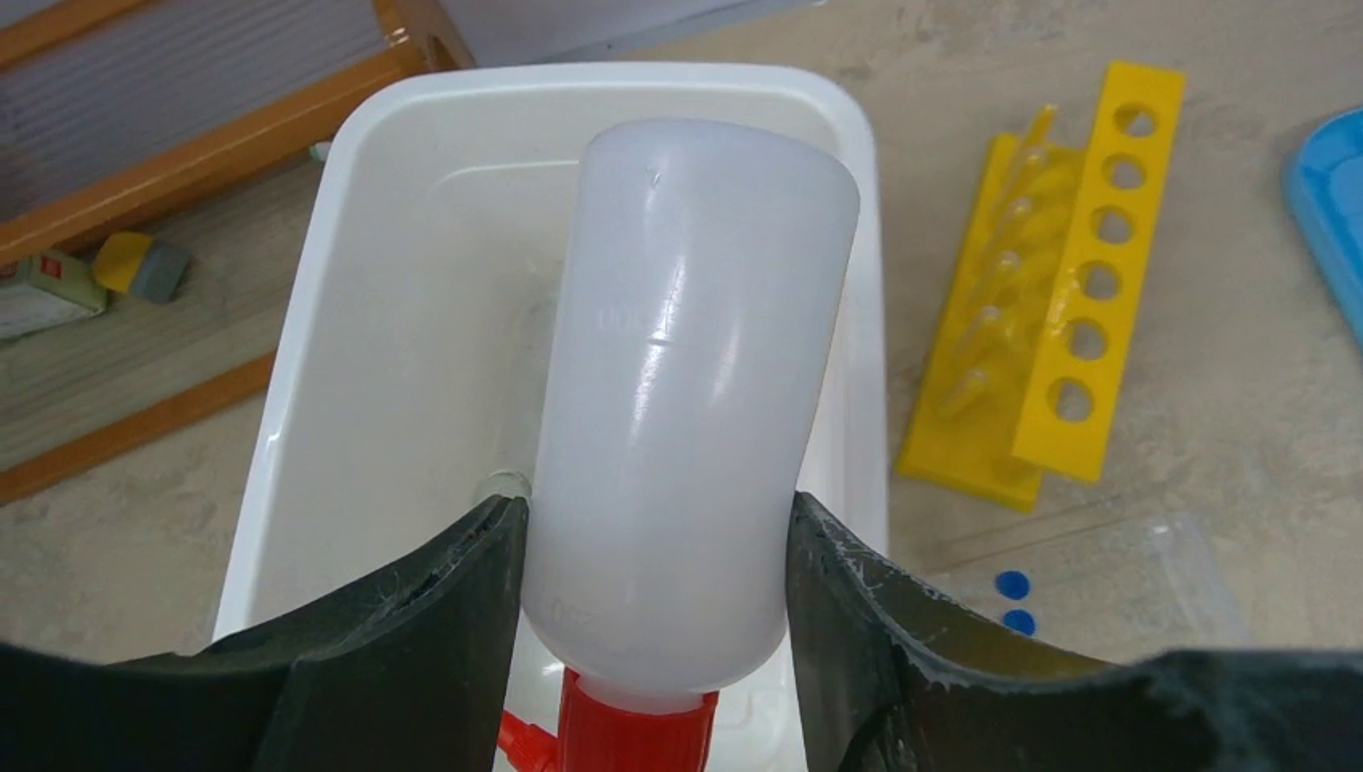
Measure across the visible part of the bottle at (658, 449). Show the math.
True size: about 4.9 cm
Opposite edges: (540, 430), (797, 472)
Size in the image = sqrt((797 - 540)^2 + (472 - 430)^2) = 260 px
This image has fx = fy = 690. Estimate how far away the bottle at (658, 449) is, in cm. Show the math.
Distance = focal length * true size / size in the image = 690 * 4.9 / 260 = 13.0 cm
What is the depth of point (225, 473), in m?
0.456
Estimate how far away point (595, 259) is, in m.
0.128
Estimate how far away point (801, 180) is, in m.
0.125
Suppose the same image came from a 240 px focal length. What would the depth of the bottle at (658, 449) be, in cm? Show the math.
Distance = focal length * true size / size in the image = 240 * 4.9 / 260 = 4.5 cm
